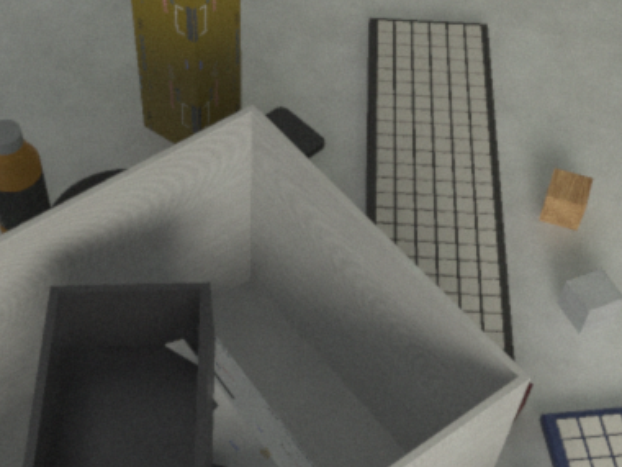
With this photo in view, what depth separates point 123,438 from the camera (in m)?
0.736

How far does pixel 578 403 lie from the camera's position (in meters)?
0.953

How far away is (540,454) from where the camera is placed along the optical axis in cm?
92.0

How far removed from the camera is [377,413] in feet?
3.024

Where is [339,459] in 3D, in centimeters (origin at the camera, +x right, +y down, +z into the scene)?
(2.4, 18.6, 90.4)

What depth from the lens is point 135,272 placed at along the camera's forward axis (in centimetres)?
88.6

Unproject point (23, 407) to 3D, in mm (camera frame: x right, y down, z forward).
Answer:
(-242, 146, 911)

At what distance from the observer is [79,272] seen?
32.96 inches

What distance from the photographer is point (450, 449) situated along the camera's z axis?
2.309 ft

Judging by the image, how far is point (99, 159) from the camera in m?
1.099

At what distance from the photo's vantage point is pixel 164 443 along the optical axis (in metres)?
0.734
